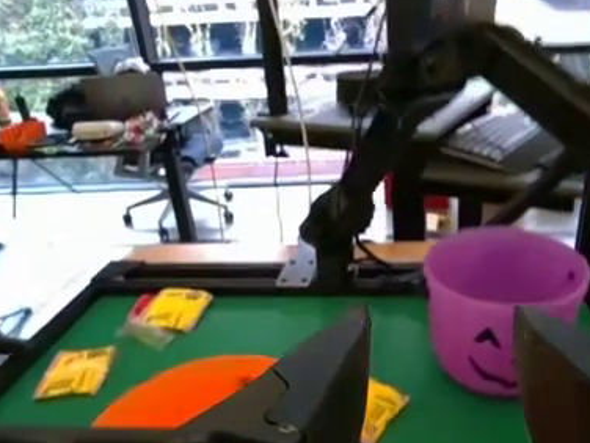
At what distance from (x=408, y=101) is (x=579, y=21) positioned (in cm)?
330.1

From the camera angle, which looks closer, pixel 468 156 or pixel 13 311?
pixel 468 156

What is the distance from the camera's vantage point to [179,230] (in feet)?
8.33

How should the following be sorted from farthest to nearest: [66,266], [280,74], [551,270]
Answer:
1. [66,266]
2. [280,74]
3. [551,270]

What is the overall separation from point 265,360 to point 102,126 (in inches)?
73.68

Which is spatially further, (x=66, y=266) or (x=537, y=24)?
(x=537, y=24)

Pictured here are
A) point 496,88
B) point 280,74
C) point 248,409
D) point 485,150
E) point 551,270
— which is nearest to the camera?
point 248,409

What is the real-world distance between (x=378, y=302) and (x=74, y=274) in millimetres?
2414

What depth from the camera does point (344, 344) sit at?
8.2 cm

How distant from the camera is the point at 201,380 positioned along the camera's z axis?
1.401 ft

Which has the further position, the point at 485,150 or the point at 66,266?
the point at 66,266

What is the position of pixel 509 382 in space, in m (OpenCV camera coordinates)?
(0.217, 0.164, 0.484)

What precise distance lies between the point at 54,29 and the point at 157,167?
1354 millimetres

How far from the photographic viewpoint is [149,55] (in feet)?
11.16

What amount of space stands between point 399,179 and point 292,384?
3.375 ft

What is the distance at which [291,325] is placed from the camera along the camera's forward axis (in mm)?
691

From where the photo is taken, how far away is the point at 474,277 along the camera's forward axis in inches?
23.38

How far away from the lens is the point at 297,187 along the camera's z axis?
354.1 centimetres

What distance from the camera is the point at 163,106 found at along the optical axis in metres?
2.43

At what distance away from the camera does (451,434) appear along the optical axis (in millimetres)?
481

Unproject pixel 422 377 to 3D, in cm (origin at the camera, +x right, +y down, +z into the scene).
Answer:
(14.6, 17.9, 55.9)

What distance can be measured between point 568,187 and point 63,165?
365.1 cm

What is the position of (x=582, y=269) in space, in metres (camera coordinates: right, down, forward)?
(0.300, 0.050, 0.488)
